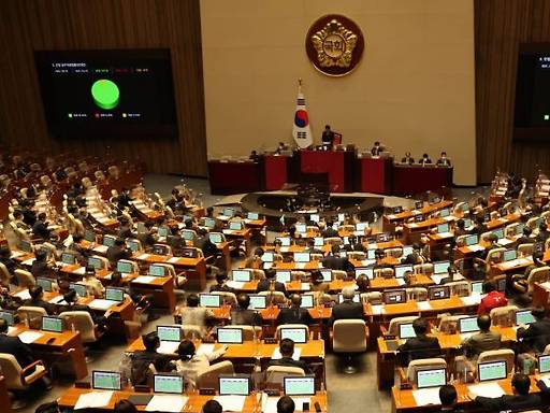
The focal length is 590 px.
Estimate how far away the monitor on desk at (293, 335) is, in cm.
835.9
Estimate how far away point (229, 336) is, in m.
8.398
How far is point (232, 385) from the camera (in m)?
6.988
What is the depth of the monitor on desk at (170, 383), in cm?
707.0
